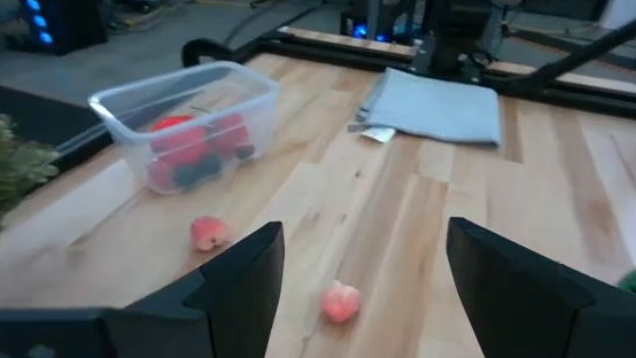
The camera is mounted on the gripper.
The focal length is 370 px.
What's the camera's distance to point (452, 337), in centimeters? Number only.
27.8

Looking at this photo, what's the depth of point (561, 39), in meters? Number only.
3.480

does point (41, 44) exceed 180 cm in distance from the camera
yes

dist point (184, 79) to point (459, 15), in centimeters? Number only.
43.0

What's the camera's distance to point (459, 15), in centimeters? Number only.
57.6

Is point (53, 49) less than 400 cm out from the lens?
yes

